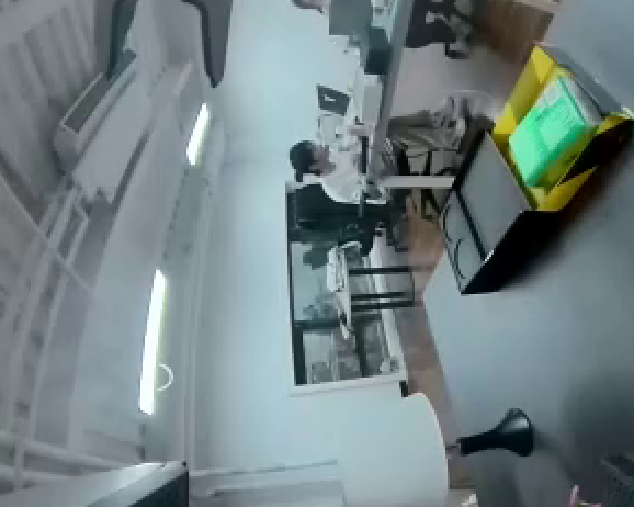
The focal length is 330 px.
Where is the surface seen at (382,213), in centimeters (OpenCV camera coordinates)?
(51.5, -32.1, 259.5)

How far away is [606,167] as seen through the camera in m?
0.324

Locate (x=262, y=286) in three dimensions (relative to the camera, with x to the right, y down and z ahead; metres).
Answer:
(-0.747, 0.438, 4.517)

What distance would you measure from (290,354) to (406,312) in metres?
1.502

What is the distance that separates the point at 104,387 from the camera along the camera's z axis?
2.576m

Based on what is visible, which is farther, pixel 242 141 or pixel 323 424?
pixel 242 141

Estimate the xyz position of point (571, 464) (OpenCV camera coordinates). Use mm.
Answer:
(391, 332, 357)

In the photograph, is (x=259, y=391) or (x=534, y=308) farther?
(x=259, y=391)

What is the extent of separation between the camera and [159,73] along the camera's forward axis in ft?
13.430

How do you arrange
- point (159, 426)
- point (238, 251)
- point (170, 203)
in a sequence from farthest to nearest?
point (238, 251) → point (170, 203) → point (159, 426)

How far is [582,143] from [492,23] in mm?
2008

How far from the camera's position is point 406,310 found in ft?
11.916

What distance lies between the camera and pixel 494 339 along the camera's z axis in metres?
0.614

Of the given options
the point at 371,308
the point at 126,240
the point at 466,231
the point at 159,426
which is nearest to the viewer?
the point at 466,231

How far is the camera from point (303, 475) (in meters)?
2.900

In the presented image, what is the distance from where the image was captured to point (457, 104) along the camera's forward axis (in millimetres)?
2055

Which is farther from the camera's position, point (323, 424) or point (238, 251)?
point (238, 251)

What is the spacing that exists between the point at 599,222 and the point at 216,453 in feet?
12.806

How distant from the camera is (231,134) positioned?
18.115 feet

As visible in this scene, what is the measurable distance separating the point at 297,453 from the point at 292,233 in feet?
10.089

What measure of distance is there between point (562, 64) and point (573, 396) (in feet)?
1.615

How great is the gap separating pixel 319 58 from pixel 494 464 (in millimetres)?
5159

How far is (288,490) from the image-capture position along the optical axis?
299.1 cm
